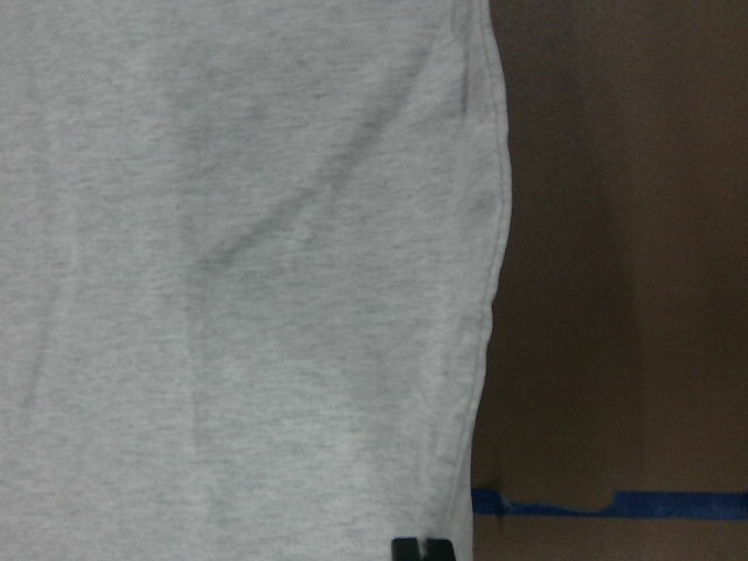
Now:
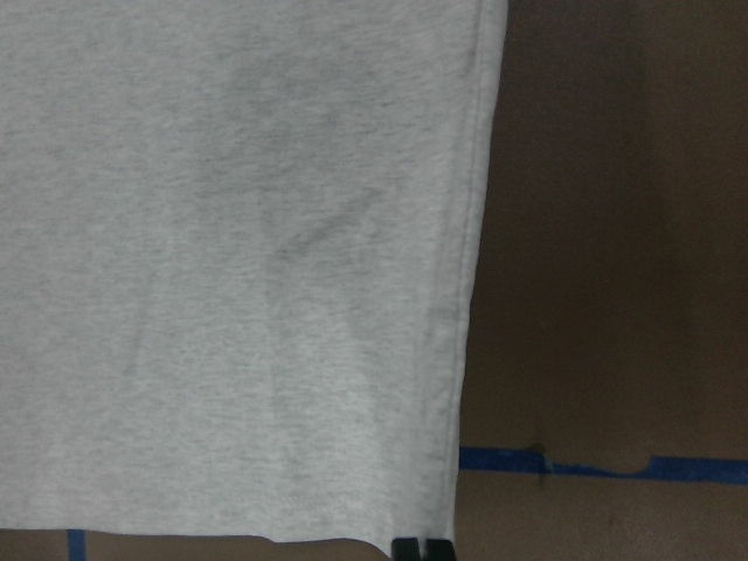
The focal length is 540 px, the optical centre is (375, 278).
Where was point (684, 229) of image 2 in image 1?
[643, 241]
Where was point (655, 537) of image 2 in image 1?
out of view
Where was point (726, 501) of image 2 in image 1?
[697, 540]
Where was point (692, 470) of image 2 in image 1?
[660, 505]
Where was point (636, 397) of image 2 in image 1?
[597, 426]
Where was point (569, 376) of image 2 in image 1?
[525, 404]
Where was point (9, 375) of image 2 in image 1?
out of view
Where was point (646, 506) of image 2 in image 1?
[612, 548]
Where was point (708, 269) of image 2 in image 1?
[670, 284]
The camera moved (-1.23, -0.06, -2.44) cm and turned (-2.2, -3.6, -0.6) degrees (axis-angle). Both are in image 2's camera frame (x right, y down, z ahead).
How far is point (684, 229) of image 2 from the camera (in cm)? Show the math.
Match in image 1: (643, 241)
Lens distortion: small
Corrected for the turn = (643, 241) rotated by (2.2, 3.6, 0.6) degrees = (688, 222)
Disparity in y = 222 − 229 = -7 px, too small to triangulate
Depth by eye ≈ 21.7 cm
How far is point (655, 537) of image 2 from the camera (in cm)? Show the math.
Match in image 1: out of view, so can't triangulate
Depth by eye ≈ 22.1 cm
